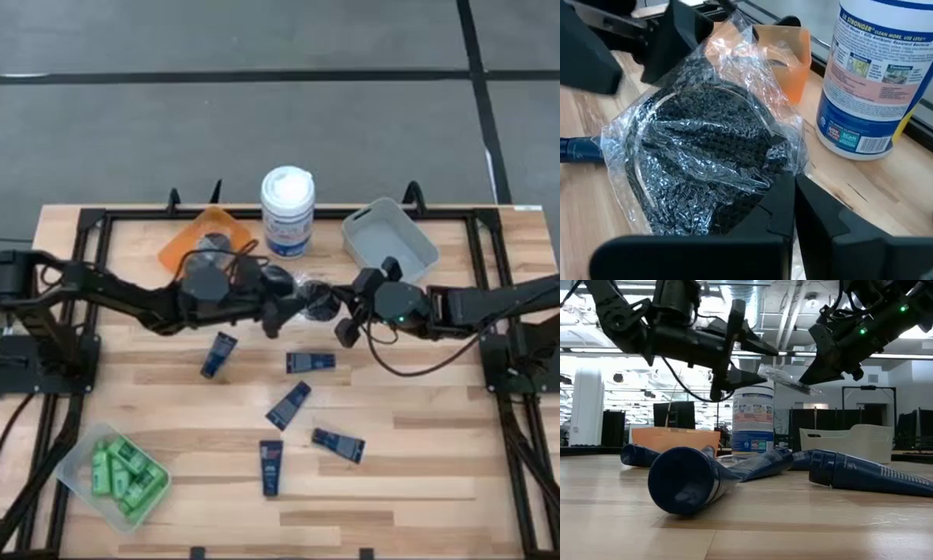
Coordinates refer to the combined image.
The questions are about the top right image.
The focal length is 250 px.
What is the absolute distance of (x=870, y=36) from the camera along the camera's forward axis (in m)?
0.20

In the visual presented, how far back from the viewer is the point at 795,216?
0.293 feet

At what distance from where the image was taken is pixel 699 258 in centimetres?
3.7

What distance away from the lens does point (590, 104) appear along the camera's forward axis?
0.40 m

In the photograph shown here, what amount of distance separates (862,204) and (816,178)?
0.188 feet

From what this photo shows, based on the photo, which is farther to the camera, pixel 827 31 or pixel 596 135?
pixel 827 31

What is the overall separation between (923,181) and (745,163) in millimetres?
264

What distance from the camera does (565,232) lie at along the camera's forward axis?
0.27m

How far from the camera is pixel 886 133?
0.26 m

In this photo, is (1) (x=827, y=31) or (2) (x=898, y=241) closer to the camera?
(2) (x=898, y=241)

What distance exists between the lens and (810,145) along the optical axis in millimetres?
324

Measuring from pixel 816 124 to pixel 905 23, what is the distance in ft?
0.56

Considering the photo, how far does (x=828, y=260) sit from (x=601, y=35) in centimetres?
17.9

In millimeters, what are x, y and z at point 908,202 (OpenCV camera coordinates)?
(178, 69, 261)

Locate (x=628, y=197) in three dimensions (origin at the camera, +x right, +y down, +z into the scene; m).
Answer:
(-0.055, 0.027, 0.124)

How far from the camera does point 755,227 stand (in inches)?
2.44

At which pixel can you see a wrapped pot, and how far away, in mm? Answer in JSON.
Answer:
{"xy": [704, 159], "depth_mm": 121}

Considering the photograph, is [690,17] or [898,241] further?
[690,17]
